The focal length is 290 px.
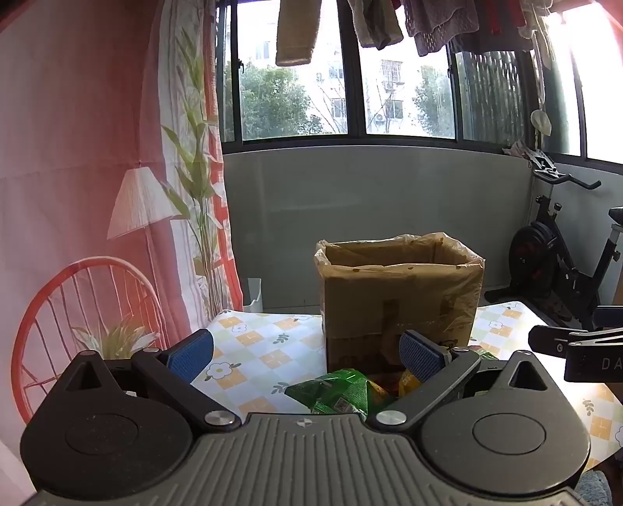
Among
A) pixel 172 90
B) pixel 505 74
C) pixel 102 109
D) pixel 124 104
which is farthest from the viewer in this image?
pixel 505 74

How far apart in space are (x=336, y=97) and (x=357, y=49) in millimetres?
381

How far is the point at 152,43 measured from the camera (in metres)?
0.44

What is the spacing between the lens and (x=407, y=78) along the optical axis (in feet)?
5.01

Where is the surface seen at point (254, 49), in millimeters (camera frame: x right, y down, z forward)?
(-313, -1325, 1428)

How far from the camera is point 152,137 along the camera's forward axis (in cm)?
51.4

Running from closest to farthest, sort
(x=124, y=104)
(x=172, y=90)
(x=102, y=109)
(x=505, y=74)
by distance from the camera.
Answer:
(x=102, y=109) < (x=124, y=104) < (x=172, y=90) < (x=505, y=74)

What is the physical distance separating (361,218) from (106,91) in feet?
4.89

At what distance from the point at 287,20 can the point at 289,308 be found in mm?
1675

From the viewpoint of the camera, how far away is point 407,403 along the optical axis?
0.218 ft

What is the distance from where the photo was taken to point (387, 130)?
1650 millimetres

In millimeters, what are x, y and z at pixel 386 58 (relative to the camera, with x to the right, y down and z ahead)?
(522, -1316, 1481)

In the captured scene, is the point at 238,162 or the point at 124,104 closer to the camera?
the point at 124,104

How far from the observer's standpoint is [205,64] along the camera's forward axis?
0.73m

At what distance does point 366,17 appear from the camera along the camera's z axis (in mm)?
775

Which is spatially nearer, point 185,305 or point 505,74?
point 185,305

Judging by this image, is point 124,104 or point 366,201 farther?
point 366,201

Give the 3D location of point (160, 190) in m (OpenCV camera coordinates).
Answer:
(-0.314, -0.159, 0.566)

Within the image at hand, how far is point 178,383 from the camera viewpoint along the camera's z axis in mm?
74

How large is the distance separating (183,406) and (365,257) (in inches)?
23.61

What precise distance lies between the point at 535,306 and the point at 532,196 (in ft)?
2.60

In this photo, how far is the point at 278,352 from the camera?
623 millimetres

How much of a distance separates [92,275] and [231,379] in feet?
1.08
